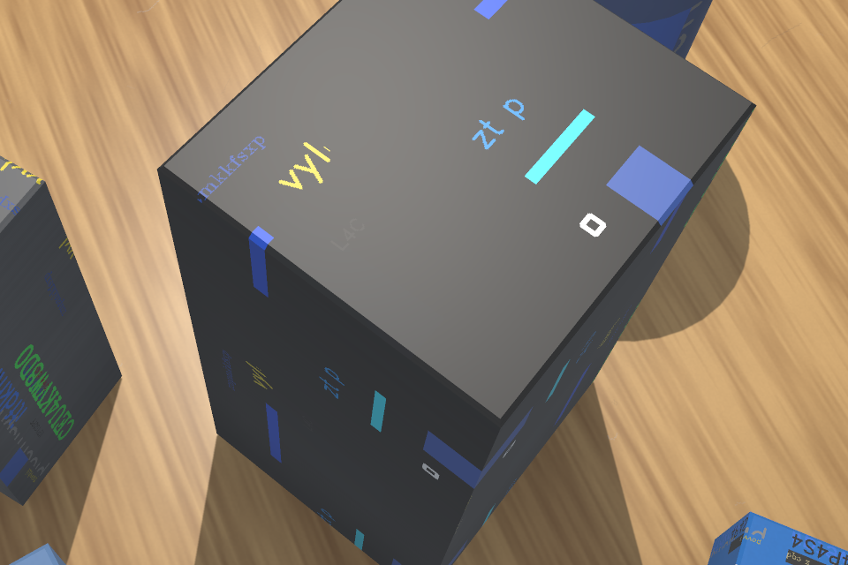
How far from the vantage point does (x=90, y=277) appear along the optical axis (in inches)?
12.00

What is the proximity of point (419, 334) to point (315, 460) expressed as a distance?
84 mm

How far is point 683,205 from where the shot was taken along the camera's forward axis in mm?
192

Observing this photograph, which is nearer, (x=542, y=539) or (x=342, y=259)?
(x=342, y=259)

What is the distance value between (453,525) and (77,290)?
0.093 meters

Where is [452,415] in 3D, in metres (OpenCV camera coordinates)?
(0.004, 0.020, 0.172)

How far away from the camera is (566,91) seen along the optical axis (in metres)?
0.189

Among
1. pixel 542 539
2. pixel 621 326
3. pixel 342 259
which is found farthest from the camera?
pixel 542 539

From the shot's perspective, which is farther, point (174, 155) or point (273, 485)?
point (273, 485)

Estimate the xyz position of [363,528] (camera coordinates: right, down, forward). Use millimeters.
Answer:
(-13, 55, 261)

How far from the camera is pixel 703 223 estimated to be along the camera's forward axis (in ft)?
1.076

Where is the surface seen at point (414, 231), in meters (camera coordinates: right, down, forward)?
(-0.001, -0.008, 0.176)

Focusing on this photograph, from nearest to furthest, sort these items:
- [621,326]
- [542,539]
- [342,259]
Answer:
[342,259]
[621,326]
[542,539]

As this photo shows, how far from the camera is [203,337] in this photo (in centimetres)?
23.1

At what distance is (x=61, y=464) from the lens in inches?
11.12

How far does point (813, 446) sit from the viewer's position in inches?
11.86

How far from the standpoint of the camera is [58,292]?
0.775 ft

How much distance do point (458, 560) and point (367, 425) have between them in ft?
0.294

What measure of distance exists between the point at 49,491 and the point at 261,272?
12.8cm

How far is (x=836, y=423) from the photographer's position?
30.5 centimetres

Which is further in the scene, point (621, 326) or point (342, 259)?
point (621, 326)

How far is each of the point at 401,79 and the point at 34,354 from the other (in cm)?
10.4
